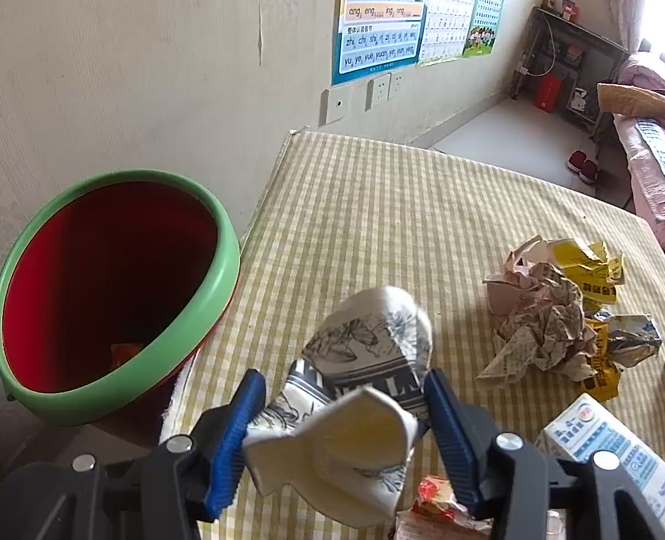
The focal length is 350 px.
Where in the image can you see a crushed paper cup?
(365, 380)

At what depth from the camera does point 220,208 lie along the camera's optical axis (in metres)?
0.269

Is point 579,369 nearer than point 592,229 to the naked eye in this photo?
Yes

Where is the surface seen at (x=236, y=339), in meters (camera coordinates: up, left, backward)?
(-0.045, 0.064, -0.221)

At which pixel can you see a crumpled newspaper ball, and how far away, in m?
(544, 324), 0.185 m

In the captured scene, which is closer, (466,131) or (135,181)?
(135,181)

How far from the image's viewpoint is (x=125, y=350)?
14.83 inches

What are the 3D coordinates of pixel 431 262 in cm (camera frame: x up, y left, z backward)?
(0.7, -8.3, -28.1)

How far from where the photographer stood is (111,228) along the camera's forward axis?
0.322 m

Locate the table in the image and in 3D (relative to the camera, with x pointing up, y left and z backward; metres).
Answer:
(376,206), at (0.060, -0.041, -0.322)

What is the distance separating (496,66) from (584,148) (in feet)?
2.501

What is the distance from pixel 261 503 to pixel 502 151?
63.69 inches

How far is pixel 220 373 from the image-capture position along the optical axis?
0.669 ft

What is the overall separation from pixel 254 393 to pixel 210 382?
10.9 cm

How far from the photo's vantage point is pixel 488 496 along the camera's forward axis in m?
0.057

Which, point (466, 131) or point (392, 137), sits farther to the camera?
point (466, 131)

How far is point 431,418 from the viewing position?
9.8 cm

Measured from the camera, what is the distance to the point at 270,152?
66.3 centimetres

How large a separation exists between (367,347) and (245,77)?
0.547 meters

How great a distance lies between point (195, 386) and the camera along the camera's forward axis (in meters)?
0.193
